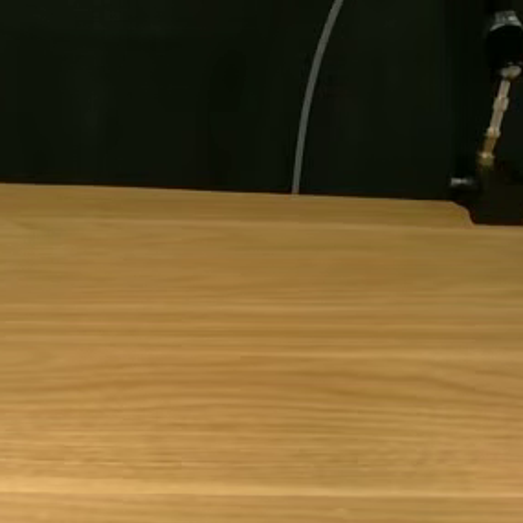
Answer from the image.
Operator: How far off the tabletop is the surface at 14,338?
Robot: 0.0 centimeters
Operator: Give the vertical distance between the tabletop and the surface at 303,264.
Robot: 0.0 centimeters
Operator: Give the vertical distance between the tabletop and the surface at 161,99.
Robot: 5.0 centimeters
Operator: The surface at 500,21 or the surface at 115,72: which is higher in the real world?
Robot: the surface at 500,21
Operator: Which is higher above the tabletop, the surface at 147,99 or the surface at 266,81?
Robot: the surface at 266,81
